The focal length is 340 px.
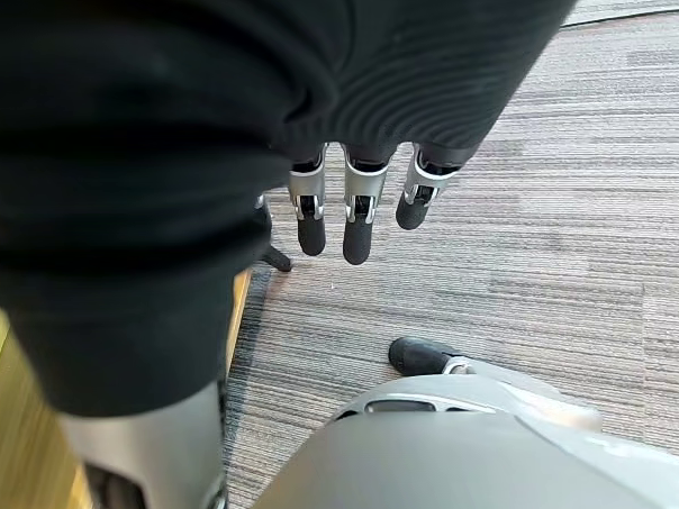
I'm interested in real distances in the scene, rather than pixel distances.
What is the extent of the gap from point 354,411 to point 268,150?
144 mm

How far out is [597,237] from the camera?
498mm

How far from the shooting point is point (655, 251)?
471 mm

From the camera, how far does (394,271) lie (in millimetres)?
572

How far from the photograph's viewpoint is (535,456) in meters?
0.107

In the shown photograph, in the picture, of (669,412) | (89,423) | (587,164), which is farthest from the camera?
(587,164)

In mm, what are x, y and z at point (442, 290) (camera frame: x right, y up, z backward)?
(164, -58, -540)

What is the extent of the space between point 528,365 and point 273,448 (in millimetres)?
415

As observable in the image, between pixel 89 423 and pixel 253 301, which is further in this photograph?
pixel 253 301

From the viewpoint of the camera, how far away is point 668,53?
0.542 metres

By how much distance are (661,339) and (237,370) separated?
2.087 ft

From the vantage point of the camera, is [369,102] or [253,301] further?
[253,301]

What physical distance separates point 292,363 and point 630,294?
20.11 inches

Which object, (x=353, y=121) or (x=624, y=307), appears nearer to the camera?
(x=353, y=121)

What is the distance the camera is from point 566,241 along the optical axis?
0.509 m

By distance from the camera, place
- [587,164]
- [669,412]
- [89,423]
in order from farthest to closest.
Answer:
[587,164] > [669,412] > [89,423]

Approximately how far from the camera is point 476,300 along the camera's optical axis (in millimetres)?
521

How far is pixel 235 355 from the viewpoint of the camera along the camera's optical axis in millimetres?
612

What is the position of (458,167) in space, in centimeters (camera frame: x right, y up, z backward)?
(4.2, 3.1, -12.2)

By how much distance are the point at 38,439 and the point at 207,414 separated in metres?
0.366

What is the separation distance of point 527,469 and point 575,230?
0.513m

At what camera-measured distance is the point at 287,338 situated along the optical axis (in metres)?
0.593

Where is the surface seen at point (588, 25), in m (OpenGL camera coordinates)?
(0.436, 0.402, -0.597)
